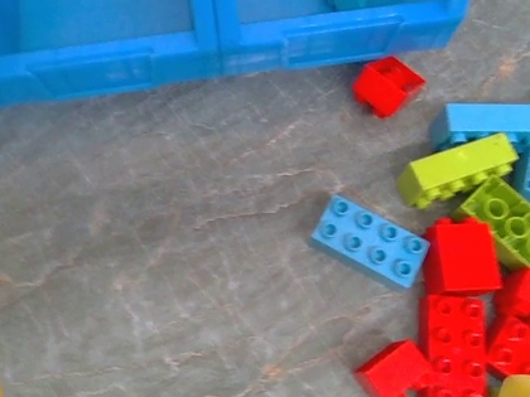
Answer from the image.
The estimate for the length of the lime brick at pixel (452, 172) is 71 millimeters.
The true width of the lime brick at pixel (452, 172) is 27 millimeters.
